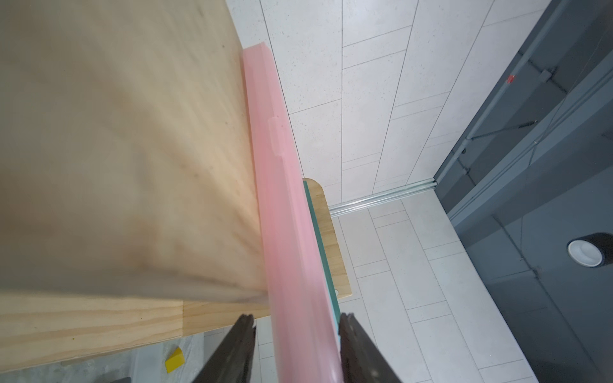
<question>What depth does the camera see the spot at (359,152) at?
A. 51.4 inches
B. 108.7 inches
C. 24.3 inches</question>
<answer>C. 24.3 inches</answer>
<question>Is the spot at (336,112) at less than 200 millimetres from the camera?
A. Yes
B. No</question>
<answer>B. No</answer>
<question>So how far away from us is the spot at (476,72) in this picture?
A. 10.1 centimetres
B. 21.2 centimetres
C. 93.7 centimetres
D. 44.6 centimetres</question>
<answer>D. 44.6 centimetres</answer>
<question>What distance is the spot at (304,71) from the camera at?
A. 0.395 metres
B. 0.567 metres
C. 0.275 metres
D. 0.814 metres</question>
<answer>A. 0.395 metres</answer>
